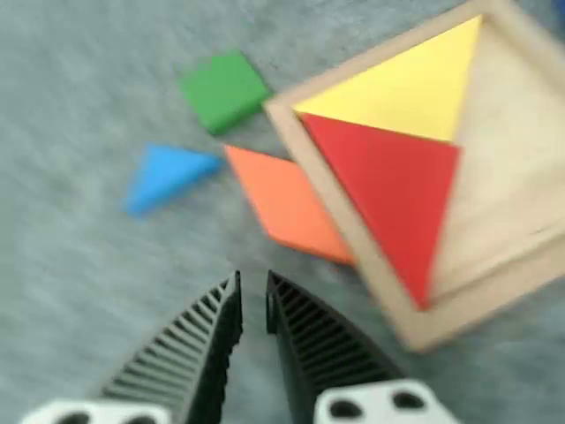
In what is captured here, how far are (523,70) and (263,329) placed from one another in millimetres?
138

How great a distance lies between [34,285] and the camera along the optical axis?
6.67 inches

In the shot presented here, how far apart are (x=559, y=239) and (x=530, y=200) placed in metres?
0.02

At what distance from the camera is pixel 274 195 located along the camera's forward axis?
15.4cm

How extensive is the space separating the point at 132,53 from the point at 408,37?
0.427 feet

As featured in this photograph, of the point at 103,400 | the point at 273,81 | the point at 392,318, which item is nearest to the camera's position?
the point at 103,400

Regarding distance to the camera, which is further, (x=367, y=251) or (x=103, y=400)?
(x=367, y=251)

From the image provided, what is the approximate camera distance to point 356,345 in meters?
0.09

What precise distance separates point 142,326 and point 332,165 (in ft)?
0.31

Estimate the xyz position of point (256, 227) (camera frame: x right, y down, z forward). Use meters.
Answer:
(-0.007, 0.008, 0.159)

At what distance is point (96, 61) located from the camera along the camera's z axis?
203 mm

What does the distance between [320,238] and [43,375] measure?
119 mm

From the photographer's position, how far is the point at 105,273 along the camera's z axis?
164 millimetres

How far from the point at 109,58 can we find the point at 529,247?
201 mm

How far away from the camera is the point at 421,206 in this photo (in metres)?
0.14

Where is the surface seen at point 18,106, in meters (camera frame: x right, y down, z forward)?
(-0.127, -0.050, 0.201)

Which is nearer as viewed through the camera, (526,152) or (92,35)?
(526,152)

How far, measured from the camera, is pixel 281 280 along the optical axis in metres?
0.12

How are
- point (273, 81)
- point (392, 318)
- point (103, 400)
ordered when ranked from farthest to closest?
point (273, 81)
point (392, 318)
point (103, 400)

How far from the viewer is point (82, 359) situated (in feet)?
0.51

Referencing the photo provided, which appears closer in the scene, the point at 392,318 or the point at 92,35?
the point at 392,318

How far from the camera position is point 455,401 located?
0.13 m

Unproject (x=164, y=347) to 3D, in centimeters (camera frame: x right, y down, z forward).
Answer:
(-2.4, 3.1, 9.0)
